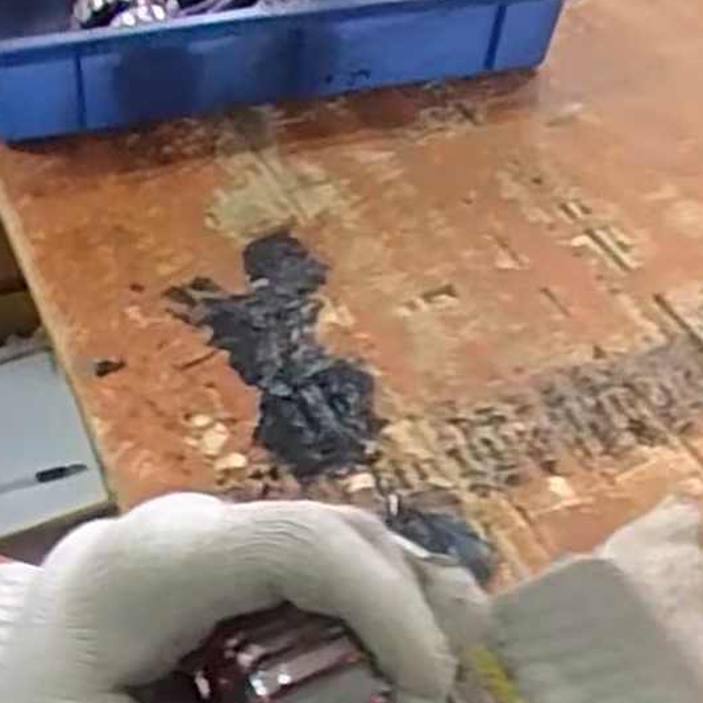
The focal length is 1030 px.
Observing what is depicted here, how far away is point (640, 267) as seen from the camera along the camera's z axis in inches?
25.22

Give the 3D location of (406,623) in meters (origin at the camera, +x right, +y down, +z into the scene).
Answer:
(0.013, 0.066, 0.255)

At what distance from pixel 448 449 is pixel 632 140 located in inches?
12.42

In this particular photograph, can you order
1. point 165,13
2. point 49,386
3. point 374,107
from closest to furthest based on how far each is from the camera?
1. point 165,13
2. point 374,107
3. point 49,386

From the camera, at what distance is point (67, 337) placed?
21.59 inches

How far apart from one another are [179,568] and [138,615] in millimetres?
16

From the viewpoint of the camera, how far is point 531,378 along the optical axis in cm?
55.9

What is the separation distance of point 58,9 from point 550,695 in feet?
1.980

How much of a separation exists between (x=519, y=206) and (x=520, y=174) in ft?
0.103

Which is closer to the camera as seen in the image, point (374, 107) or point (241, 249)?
point (241, 249)

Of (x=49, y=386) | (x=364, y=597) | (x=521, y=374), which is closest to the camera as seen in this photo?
(x=364, y=597)

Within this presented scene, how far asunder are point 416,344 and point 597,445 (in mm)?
108

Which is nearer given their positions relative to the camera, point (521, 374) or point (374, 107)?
point (521, 374)

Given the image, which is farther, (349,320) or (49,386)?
(49,386)

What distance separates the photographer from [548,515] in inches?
19.80

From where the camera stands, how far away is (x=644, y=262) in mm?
644

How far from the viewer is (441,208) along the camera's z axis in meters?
0.644

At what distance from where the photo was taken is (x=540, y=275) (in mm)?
620

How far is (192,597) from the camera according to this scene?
10.27 inches

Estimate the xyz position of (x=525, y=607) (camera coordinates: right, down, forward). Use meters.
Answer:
(0.055, 0.081, 0.336)

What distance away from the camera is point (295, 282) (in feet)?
1.927

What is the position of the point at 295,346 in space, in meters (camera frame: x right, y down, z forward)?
(-0.030, -0.003, 0.552)

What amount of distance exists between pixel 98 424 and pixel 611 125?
1.414 ft
